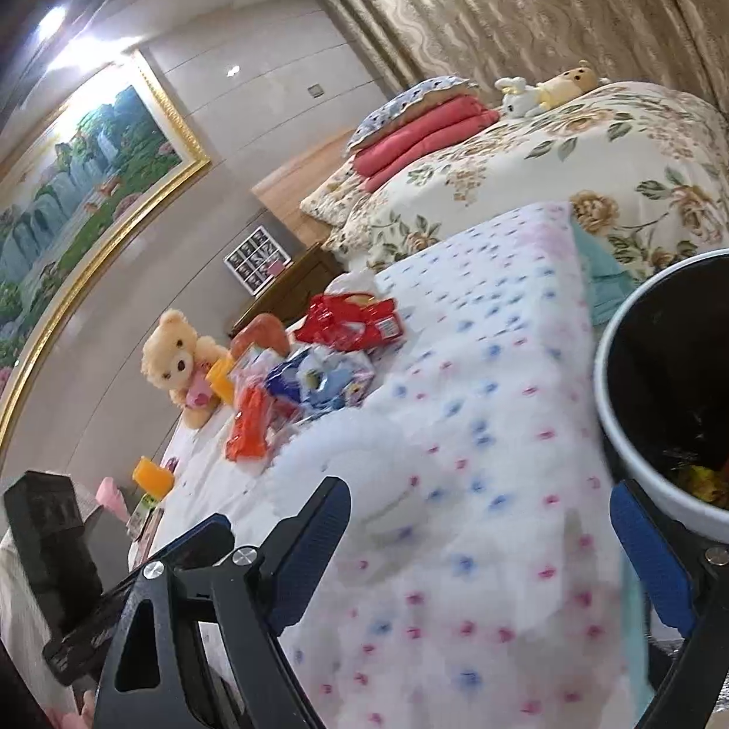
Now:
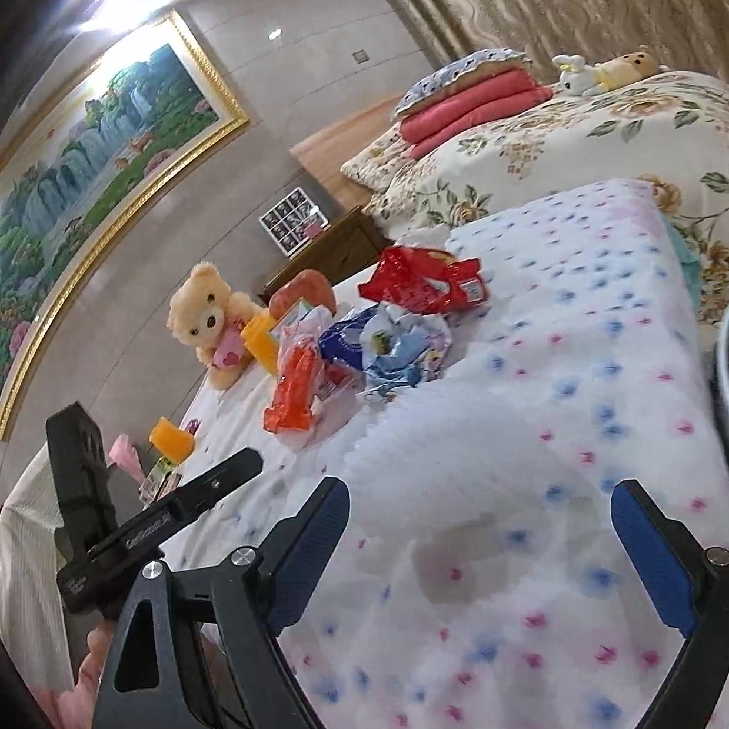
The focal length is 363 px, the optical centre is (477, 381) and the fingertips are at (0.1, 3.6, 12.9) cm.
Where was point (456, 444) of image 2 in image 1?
[351, 463]
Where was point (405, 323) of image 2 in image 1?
[332, 361]
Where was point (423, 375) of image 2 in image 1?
[346, 404]
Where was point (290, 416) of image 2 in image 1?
[247, 447]
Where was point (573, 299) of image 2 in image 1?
[470, 328]
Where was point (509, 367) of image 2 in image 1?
[411, 393]
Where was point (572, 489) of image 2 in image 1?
[448, 491]
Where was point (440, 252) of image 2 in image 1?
[363, 295]
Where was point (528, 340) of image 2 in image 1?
[425, 368]
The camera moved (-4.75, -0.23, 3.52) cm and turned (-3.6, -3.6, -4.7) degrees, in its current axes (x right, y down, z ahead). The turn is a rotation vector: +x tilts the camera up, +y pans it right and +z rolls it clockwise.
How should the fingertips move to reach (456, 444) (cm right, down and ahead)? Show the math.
In image 1: (351, 463)
Lens distortion: too large to triangulate
Estimated depth ≈ 13.9 cm
Right of the camera = (x - centre x) * depth / focal length = (456 - 477) * 13.9 / 363 = -0.8 cm
Down from the camera = (y - centre y) * depth / focal length = (444 - 381) * 13.9 / 363 = 2.4 cm
From the fingertips = (right, down, depth) - fingertips = (-0.8, 2.4, 13.9) - (0.1, 3.6, 12.9) = (-0.9, -1.2, 1.0) cm
Would closing now pinch that exact spot? maybe
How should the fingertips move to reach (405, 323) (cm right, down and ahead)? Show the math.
In image 1: (332, 361)
Lens distortion: too large to triangulate
Estimated depth ≈ 24.1 cm
Right of the camera = (x - centre x) * depth / focal length = (405 - 477) * 24.1 / 363 = -4.8 cm
Down from the camera = (y - centre y) * depth / focal length = (323 - 381) * 24.1 / 363 = -3.9 cm
From the fingertips = (right, down, depth) - fingertips = (-4.8, -3.9, 24.1) - (0.1, 3.6, 12.9) = (-4.9, -7.5, 11.2) cm
Would closing now pinch that exact spot? no
